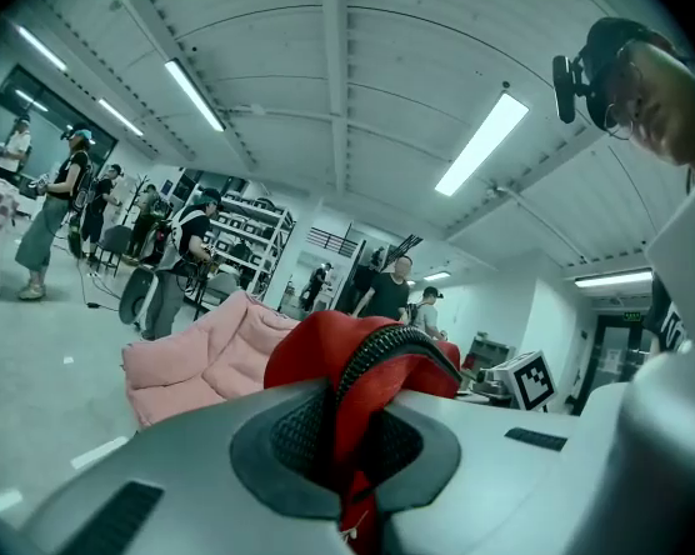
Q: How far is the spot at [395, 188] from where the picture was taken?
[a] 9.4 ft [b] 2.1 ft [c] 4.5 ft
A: a
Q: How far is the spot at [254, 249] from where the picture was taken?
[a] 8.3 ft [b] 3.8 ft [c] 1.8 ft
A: a
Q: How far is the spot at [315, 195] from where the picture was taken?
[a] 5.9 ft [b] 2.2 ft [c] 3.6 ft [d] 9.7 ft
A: d
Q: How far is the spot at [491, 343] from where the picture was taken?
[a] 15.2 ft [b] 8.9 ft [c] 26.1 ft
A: b
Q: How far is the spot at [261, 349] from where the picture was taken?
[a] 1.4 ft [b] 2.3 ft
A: b
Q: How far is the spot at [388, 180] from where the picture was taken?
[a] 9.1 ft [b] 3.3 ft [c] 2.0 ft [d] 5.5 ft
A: a
